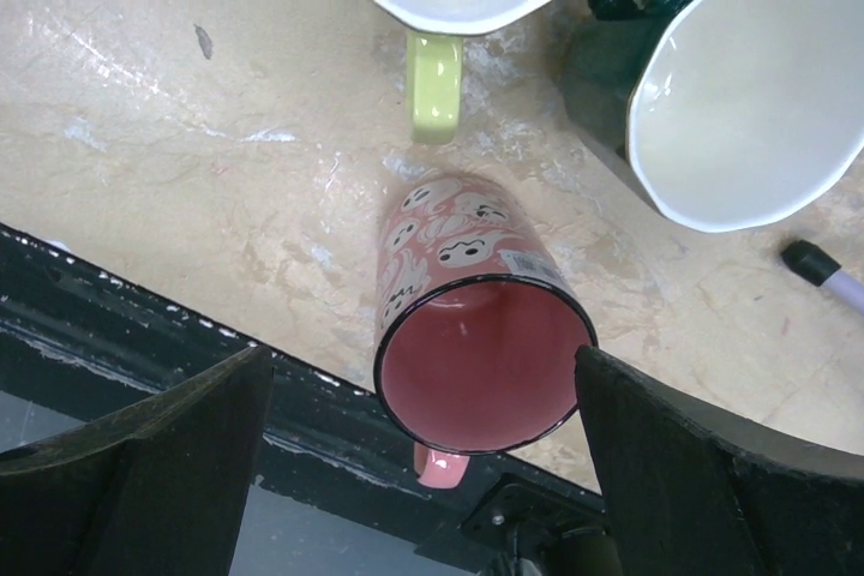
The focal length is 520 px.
Input: Depth estimate for the pink ghost-print mug at (473, 348), please. Answer in inches. Roughly is fine. Digits only.
Output: 11
Input: In the left-right direction, how far is the pink ghost-print mug at (473, 348) from the fingers, in inches? Roughly is fine. Digits only. Use signs: + is right.
Output: 1
